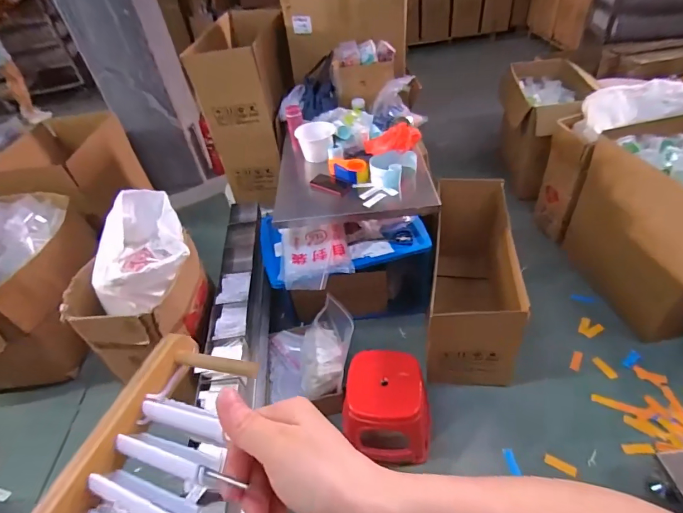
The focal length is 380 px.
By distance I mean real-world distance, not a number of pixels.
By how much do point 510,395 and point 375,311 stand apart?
0.622 m

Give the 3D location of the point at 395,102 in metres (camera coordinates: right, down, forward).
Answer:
(0.247, -0.705, 1.760)

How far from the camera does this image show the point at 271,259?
4.837ft

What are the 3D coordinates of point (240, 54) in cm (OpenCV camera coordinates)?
(-41.6, -83.6, 158.8)

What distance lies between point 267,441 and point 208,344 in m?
1.178

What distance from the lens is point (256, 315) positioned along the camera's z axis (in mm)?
1420

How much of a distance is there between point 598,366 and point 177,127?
2516mm

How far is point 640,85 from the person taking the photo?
5.164 feet

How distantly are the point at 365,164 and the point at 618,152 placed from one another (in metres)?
0.909

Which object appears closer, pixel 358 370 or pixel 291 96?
pixel 358 370

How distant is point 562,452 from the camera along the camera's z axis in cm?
123.5

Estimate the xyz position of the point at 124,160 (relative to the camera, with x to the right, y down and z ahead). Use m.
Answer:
(-1.167, -0.517, 2.061)

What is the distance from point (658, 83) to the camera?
5.206 feet

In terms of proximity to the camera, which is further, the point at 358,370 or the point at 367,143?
the point at 367,143

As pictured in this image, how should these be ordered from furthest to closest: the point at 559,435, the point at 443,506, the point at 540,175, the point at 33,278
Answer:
1. the point at 540,175
2. the point at 33,278
3. the point at 559,435
4. the point at 443,506

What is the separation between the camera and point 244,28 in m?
1.999

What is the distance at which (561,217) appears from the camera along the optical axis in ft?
6.193

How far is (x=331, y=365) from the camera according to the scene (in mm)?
1310

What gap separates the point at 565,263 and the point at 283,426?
2.066 meters

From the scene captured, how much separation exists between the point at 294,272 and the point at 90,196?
3.753ft

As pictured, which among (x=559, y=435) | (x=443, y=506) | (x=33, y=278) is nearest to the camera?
(x=443, y=506)

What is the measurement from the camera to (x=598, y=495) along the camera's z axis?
24.4cm

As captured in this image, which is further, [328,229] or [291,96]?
[291,96]
